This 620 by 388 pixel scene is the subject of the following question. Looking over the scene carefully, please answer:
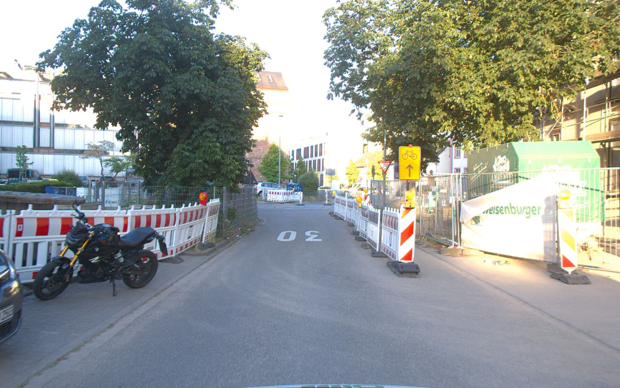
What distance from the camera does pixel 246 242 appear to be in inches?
608

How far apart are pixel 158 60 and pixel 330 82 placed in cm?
545

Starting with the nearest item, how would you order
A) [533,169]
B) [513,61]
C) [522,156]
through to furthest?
1. [533,169]
2. [522,156]
3. [513,61]

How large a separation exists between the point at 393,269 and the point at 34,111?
82162 mm

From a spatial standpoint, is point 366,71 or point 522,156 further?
point 366,71

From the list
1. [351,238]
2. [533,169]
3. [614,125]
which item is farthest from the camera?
[614,125]

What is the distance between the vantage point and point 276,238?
1637 cm

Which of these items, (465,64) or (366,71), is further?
(366,71)

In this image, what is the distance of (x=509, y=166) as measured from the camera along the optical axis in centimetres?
1246

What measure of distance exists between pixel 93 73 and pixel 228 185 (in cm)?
513

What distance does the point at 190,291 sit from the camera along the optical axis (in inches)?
314

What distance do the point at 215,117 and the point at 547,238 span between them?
10.8 metres

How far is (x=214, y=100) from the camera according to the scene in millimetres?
16172

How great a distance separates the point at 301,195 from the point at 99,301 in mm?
40708

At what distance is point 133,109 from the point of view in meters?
16.2

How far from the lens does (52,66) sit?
15.8 metres

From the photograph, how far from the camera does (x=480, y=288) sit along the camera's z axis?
8.69m

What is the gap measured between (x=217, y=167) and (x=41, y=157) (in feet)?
241

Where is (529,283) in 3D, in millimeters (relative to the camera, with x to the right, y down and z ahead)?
(3732, 1529, 9095)

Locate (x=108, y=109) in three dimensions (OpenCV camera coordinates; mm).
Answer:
(-6063, -2279, 15301)

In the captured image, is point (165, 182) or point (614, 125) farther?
point (614, 125)

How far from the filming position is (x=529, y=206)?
1115cm

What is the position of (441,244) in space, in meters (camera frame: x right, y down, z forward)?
(3.66, 1.48, 15.03)
